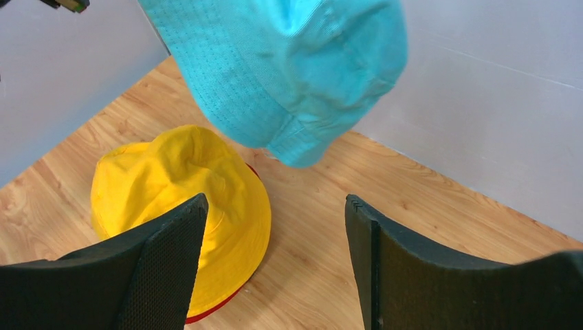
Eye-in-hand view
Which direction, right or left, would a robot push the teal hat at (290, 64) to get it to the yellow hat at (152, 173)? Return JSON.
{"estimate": "left"}
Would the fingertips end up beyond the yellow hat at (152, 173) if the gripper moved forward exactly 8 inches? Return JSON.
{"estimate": true}
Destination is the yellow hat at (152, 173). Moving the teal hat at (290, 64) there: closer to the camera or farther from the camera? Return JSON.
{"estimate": "farther"}
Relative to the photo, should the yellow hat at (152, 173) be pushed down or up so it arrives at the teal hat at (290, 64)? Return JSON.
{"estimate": "up"}
